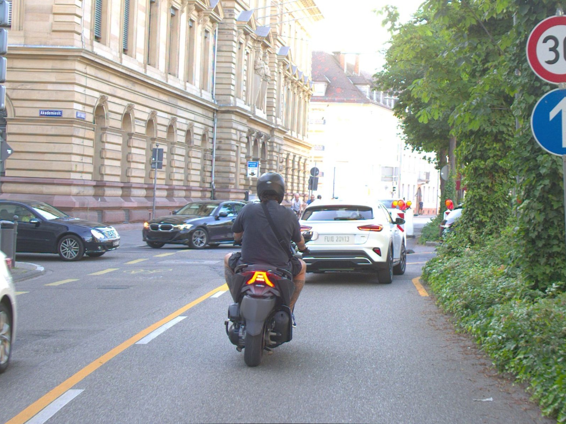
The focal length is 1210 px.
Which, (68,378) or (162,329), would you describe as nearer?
(68,378)

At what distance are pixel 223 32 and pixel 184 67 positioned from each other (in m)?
7.53

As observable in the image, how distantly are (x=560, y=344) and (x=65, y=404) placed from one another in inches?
148

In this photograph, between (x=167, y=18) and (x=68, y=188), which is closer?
(x=68, y=188)

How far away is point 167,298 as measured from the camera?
18213 mm

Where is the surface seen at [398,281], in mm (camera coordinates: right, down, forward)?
(1966, 1184, 20706)

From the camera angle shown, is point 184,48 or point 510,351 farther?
point 184,48

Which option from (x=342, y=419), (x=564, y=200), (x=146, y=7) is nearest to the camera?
(x=342, y=419)

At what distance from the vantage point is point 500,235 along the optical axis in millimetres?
20455

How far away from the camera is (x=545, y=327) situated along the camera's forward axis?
10029 millimetres

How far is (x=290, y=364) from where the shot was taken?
10.8m

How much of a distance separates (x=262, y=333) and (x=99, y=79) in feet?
96.7

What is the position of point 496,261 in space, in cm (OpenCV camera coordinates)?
(307, 72, 1750)

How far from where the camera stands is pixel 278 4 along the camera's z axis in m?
71.5

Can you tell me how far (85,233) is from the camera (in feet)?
92.3

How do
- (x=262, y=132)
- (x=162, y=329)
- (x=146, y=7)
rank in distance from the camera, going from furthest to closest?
1. (x=262, y=132)
2. (x=146, y=7)
3. (x=162, y=329)

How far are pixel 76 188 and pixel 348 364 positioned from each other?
27.5 meters

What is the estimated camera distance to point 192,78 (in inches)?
2054

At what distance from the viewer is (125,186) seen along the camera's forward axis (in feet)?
138

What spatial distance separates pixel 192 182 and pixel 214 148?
560 centimetres

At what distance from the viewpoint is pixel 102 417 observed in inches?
323

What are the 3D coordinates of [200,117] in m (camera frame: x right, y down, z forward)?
(-3.67, -4.17, 53.49)

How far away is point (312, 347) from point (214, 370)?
1.79 m
